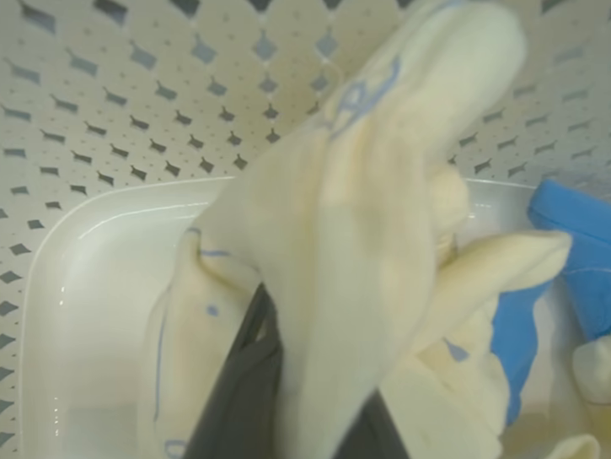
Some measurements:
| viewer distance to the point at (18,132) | 113 millimetres |
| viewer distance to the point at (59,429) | 160 millimetres |
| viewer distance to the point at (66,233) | 157 millimetres |
